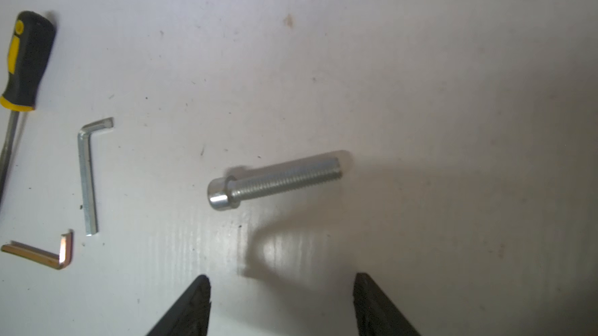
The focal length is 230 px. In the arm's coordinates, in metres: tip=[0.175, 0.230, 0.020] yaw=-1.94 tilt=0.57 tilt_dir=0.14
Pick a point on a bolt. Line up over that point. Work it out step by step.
Bolt: at (275, 179)
Spot straight below the gripper: (288, 272)
Error right in the picture ≈ -0.004 m
Error up in the picture ≈ 0.041 m
Picture right, in the arm's axes = (cos(yaw), sin(yaw)) = (cos(-1.94), sin(-1.94)) = (-0.361, -0.933)
Picture up, in the arm's axes = (-sin(yaw), cos(yaw)) = (0.933, -0.361)
Move = error right · picture right + error up · picture up = -0.004 · (-0.361, -0.933) + 0.041 · (0.933, -0.361) = (0.040, -0.011) m
Target = tip + move = (0.175, 0.230) + (0.040, -0.011) = (0.215, 0.219) m
Distance to move = √(0.040² + (-0.011)²) = 0.041 m
Already lined up (within 0.02 m)? 0.041 ≥ 0.02, so no
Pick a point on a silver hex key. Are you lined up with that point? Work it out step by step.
Silver hex key: at (88, 174)
Spot straight below the gripper: (288, 272)
Error right in the picture ≈ -0.127 m
Error up in the picture ≈ 0.042 m
Picture right, in the arm's axes = (cos(yaw), sin(yaw)) = (cos(-1.94), sin(-1.94)) = (-0.361, -0.933)
Picture up, in the arm's axes = (-sin(yaw), cos(yaw)) = (0.933, -0.361)
Move = error right · picture right + error up · picture up = -0.127 · (-0.361, -0.933) + 0.042 · (0.933, -0.361) = (0.085, 0.103) m
Target = tip + move = (0.175, 0.230) + (0.085, 0.103) = (0.260, 0.333) m
Distance to move = √(0.085² + 0.103²) = 0.134 m
Lined up (within 0.02 m)? 0.134 ≥ 0.02, so no
